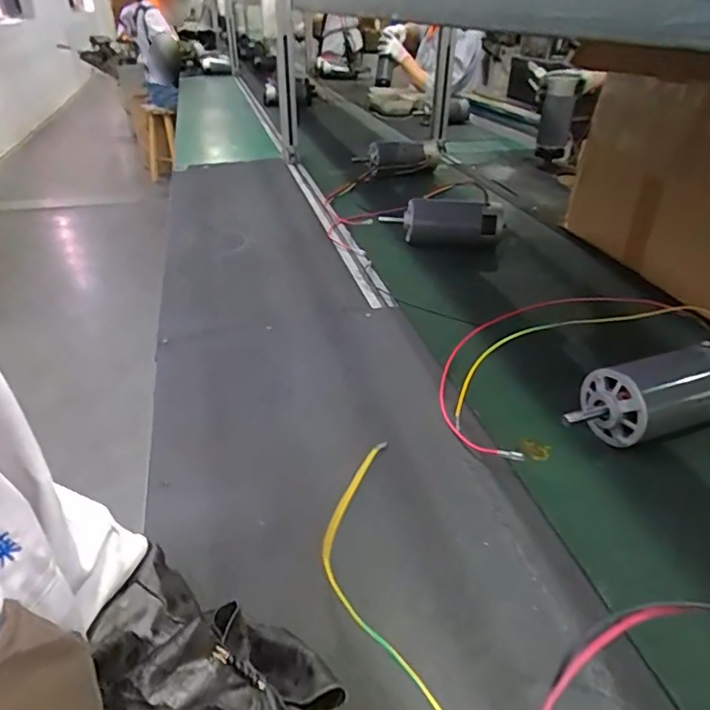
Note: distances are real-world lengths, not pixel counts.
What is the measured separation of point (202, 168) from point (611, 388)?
3.914ft

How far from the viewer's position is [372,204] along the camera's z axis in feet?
3.904

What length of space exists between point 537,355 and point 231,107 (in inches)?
91.22

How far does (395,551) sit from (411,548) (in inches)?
0.66

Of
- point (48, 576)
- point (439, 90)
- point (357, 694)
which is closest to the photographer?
point (48, 576)

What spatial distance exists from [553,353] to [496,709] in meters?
0.481

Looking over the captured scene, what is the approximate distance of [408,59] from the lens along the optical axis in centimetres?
247.8

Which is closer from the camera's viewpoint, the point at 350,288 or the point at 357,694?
the point at 357,694

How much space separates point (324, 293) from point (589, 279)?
0.441 meters

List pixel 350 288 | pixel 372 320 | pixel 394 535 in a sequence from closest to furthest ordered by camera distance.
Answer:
pixel 394 535 → pixel 372 320 → pixel 350 288

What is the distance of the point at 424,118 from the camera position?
188.5cm

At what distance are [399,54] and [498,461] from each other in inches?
99.86

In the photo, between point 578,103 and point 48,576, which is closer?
point 48,576

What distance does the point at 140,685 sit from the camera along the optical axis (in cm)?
28.2

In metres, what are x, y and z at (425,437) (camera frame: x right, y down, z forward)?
(0.073, 0.086, 0.540)

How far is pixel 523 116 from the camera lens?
1652mm

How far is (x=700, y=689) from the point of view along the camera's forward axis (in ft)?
1.121

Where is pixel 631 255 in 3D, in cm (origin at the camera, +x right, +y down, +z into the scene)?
(54.4, -19.6, 102.4)

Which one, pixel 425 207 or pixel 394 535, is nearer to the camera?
pixel 394 535

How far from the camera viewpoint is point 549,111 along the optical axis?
145.2 centimetres

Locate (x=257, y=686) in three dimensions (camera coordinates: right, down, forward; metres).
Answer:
(-0.054, 0.182, 0.286)

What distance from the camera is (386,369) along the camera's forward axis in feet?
2.061

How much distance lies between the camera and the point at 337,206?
1219 millimetres
